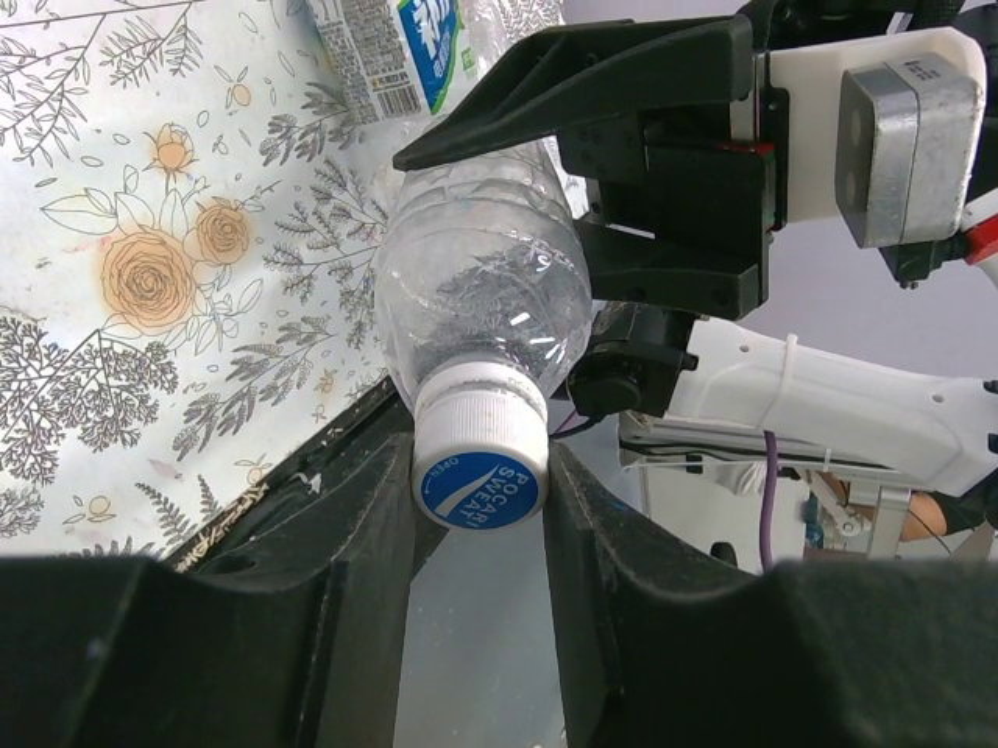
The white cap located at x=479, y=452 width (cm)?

About 2.8 cm across.

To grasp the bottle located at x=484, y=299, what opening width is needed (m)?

It's about 0.058 m across.

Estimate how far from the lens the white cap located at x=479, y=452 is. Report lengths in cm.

12.2 cm or so.

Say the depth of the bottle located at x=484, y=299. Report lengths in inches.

6.2 in from the camera.

